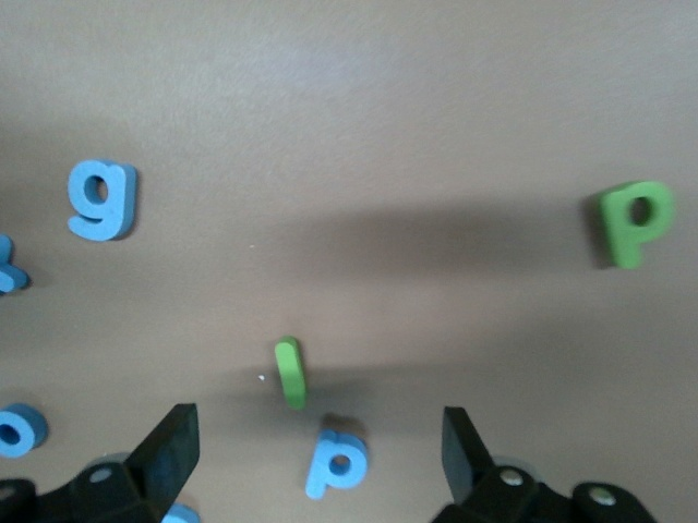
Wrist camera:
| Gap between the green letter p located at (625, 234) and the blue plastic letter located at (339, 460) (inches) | 5.2 |
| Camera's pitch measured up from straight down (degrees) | 13 |
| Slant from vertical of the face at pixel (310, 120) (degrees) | 90 |
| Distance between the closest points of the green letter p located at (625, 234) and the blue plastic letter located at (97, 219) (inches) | 7.3 |
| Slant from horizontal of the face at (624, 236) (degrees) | 3 |
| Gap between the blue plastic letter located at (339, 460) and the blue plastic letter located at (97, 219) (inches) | 4.8 |
